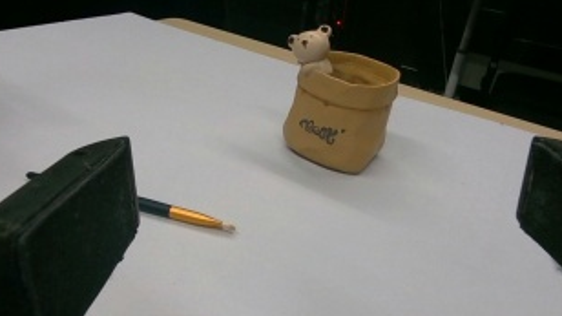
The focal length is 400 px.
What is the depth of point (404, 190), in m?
0.302
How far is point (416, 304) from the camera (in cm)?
21.3
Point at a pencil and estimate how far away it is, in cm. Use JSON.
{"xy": [152, 207], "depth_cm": 25.0}
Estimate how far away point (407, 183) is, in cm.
31.1
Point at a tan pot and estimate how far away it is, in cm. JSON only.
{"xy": [334, 123], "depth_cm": 29.5}
